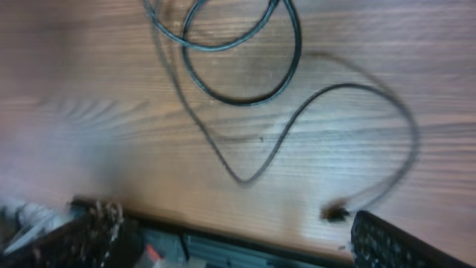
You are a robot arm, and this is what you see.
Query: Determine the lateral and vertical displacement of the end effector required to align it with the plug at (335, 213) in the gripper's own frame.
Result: 114 mm to the right and 127 mm down
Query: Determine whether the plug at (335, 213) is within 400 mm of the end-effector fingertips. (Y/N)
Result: Y
